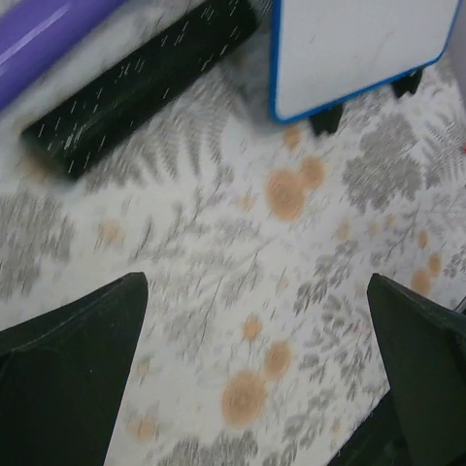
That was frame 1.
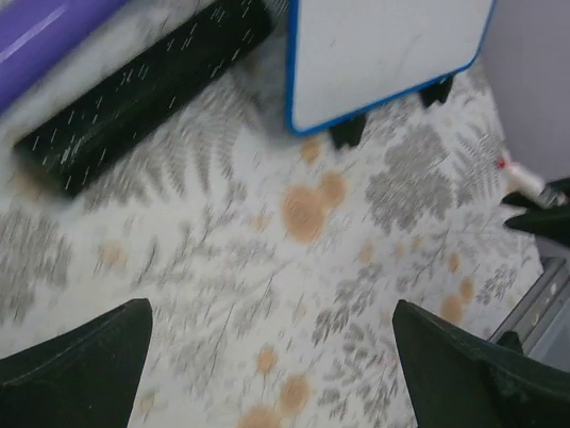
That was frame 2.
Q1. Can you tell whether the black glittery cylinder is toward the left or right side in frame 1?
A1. Left

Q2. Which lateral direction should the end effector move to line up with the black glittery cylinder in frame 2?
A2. Left

